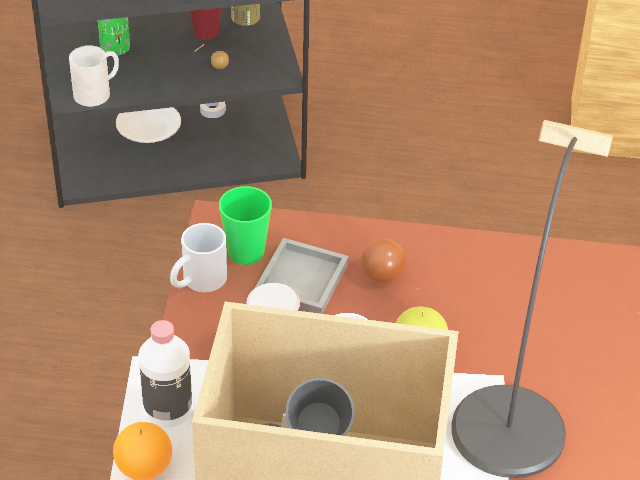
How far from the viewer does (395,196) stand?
11.524 feet

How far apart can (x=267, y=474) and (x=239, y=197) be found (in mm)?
561

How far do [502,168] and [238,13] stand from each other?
702 millimetres

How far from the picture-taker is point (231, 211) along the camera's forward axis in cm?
233.7

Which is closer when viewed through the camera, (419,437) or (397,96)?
(419,437)

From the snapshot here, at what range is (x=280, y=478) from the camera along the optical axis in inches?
74.66

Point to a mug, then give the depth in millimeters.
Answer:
(202, 258), 2253 millimeters

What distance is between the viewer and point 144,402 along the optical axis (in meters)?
2.108

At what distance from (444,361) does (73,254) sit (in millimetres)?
1541

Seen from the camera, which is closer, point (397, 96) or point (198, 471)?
point (198, 471)

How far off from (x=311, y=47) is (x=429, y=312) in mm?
1817

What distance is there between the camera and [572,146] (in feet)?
6.429

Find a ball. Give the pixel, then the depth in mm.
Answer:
[383, 260], 2280 mm

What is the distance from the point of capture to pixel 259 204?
233.1 centimetres

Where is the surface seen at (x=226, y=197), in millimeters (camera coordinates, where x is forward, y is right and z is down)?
(2314, -139, -63)

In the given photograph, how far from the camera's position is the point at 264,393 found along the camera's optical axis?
2.087 meters

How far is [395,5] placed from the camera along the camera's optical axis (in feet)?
13.232

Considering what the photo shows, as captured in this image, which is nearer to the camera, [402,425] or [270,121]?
[402,425]

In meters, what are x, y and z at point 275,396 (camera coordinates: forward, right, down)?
(2.088, -0.060, 0.210)
